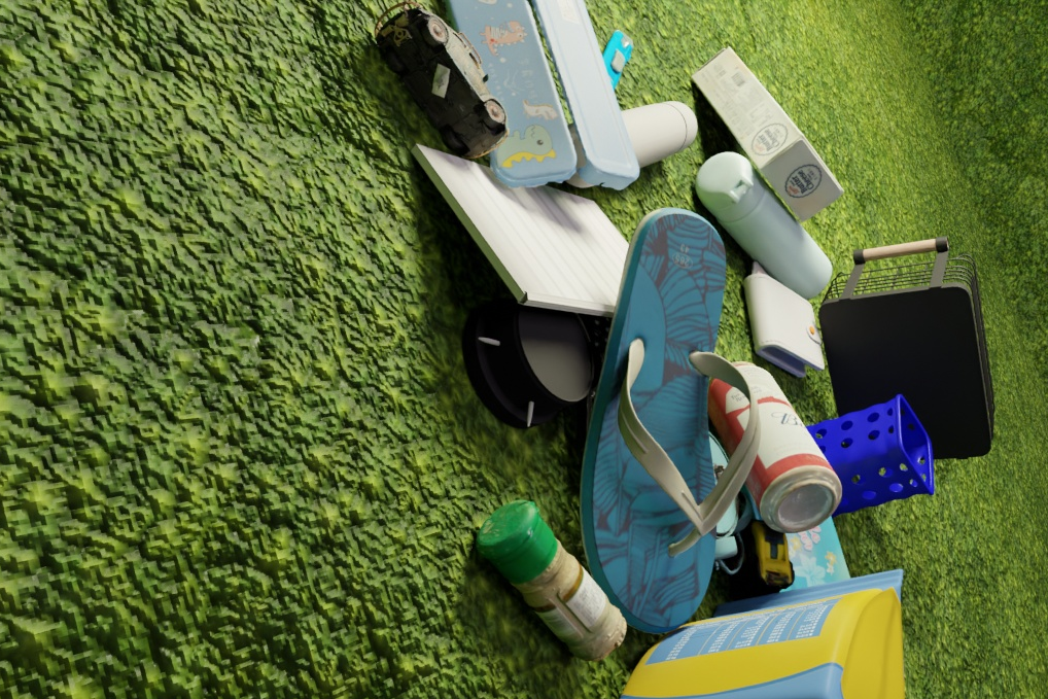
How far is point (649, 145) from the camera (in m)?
0.825
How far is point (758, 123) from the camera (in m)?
1.024
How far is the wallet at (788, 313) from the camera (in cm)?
103.9
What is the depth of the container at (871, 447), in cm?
98.9
